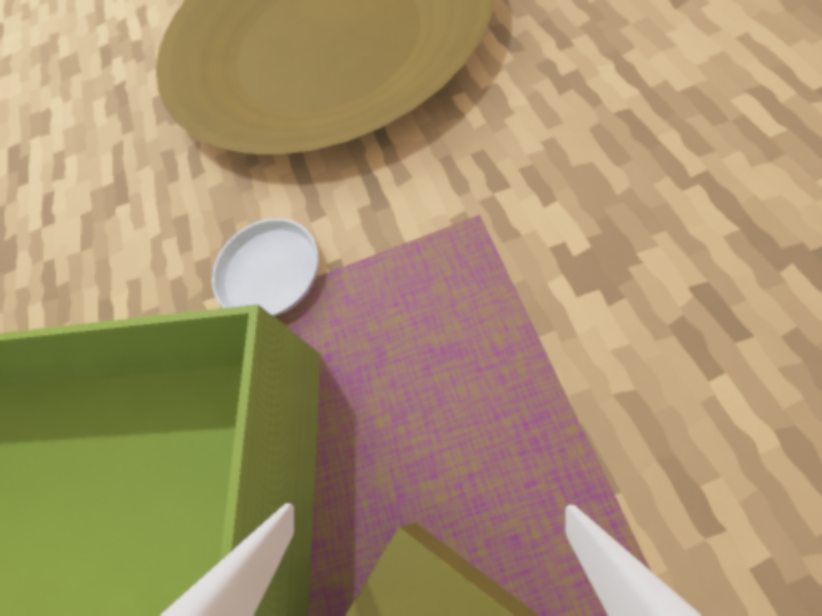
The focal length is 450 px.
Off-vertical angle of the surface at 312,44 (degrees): 90 degrees
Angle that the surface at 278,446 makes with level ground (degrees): 90 degrees
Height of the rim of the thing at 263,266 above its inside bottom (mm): 7 millimetres
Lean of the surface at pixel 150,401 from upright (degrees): 90 degrees
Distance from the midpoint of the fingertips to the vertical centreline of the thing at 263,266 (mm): 164 millimetres
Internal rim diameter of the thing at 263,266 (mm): 62 millimetres
